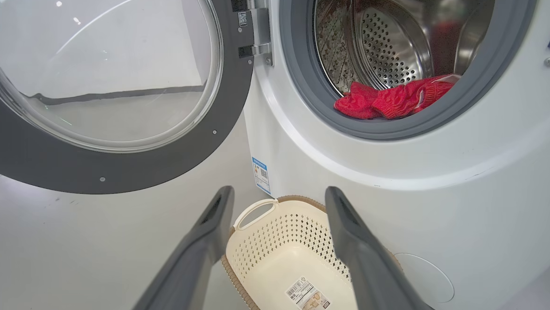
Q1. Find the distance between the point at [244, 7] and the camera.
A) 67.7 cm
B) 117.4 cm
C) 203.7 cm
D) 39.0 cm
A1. D

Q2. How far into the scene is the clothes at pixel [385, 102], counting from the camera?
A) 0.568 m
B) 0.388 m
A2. B

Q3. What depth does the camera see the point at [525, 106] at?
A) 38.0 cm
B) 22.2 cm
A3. B

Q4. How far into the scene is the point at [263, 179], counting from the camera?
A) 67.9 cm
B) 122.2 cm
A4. A

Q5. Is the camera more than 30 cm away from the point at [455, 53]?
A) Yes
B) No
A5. A

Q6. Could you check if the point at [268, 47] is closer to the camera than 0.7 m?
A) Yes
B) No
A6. A

